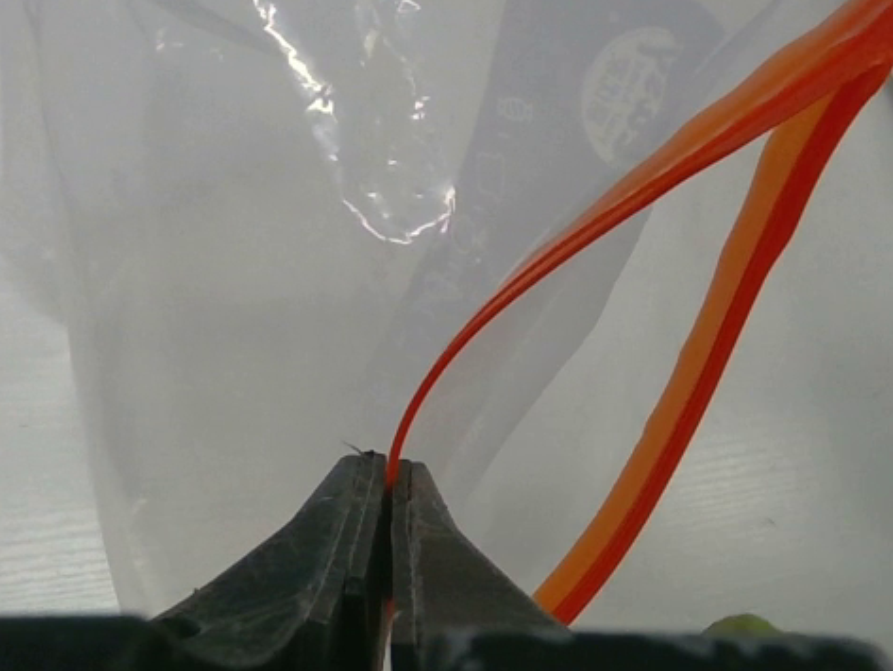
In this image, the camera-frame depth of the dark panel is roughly 39.7 cm.
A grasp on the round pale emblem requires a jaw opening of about 4.2 cm.
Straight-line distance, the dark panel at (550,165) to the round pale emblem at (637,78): 7.7 cm.
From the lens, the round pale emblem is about 42.4 cm away.
